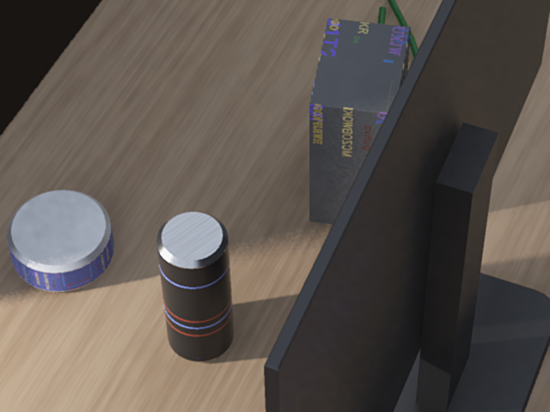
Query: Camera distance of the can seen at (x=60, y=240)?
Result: 1.39 meters
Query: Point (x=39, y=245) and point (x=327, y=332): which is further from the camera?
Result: Point (x=39, y=245)
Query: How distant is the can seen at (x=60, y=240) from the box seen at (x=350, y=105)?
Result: 0.26 meters
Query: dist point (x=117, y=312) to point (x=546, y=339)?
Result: 0.34 meters
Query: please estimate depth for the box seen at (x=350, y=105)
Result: 1.32 meters
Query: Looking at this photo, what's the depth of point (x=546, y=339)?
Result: 1.35 meters
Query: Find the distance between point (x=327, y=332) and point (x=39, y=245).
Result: 0.51 meters
